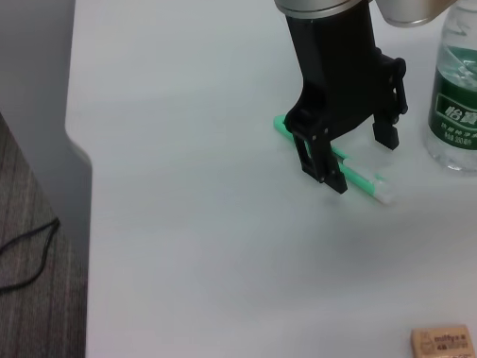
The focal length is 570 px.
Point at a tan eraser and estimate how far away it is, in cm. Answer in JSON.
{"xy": [451, 341], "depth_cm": 32.5}
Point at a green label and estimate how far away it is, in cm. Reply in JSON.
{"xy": [468, 119], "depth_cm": 39.4}
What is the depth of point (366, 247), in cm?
38.9
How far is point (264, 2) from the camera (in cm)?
64.0
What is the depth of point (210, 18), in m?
0.62
